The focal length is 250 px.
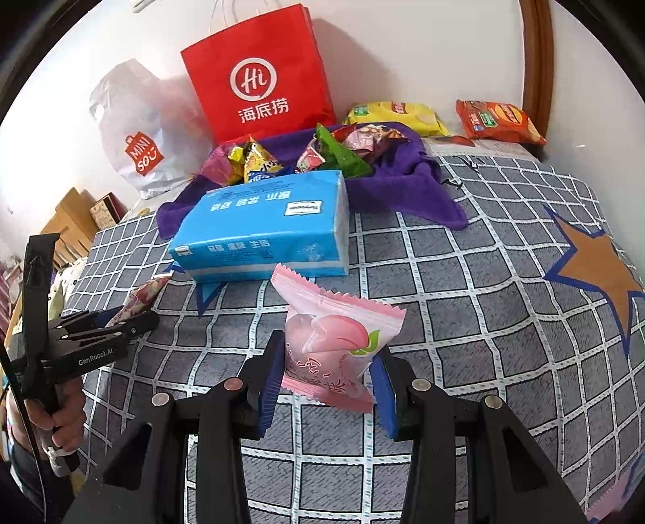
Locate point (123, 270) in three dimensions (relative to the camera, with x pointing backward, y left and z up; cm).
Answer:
(-28.1, 30.8, 0.7)

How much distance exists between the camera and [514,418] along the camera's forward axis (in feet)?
0.171

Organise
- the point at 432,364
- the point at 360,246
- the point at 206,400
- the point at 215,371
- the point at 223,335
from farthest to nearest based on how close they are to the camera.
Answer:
the point at 360,246 > the point at 223,335 > the point at 215,371 > the point at 432,364 > the point at 206,400

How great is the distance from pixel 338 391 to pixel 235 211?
0.521 ft

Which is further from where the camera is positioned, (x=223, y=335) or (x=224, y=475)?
(x=223, y=335)

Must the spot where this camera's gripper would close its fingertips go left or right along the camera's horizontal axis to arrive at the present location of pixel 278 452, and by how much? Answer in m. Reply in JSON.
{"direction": "left", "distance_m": 0.032}

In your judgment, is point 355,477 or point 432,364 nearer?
point 355,477

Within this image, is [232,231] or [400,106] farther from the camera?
[400,106]

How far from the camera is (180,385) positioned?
0.154 m

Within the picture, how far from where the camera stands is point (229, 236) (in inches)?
6.99

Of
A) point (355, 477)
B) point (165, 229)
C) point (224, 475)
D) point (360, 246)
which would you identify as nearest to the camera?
point (224, 475)

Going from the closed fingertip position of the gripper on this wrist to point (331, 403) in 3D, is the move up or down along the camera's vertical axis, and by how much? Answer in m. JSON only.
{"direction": "down", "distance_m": 0.031}

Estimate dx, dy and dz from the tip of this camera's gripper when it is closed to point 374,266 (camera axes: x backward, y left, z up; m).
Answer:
(-0.077, -0.038, 0.044)

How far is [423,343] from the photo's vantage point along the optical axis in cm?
15.4

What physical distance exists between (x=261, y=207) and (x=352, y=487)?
205 mm

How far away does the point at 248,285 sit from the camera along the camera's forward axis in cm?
21.6

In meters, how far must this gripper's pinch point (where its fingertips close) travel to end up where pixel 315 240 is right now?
0.073

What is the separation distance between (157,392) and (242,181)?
11.62 inches

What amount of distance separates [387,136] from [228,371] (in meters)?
0.312

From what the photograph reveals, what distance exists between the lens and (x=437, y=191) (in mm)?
212

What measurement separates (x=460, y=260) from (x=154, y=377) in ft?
0.924

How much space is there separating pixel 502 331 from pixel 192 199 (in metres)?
0.397

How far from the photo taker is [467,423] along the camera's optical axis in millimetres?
61

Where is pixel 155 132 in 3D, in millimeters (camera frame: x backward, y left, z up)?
(-333, 333, 275)

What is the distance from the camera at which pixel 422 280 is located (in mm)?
185

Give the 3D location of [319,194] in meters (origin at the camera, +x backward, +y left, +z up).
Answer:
(-0.184, 0.006, 0.062)

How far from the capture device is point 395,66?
1.155 ft
